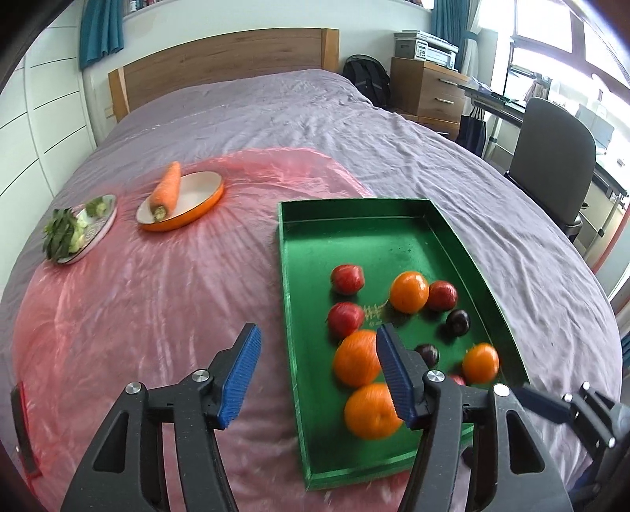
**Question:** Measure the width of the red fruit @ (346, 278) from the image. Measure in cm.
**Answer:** About 3.3 centimeters.

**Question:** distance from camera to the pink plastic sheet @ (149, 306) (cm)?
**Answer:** Roughly 22.4 centimeters from the viewpoint.

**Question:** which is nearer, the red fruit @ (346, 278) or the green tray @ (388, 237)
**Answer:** The red fruit is closer to the camera.

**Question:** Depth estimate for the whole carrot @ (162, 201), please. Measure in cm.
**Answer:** 31.2 centimeters or so.

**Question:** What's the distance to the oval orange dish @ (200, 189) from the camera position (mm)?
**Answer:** It's about 386 millimeters away.

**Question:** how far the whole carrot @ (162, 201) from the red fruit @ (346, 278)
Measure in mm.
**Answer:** I get 302 millimeters.

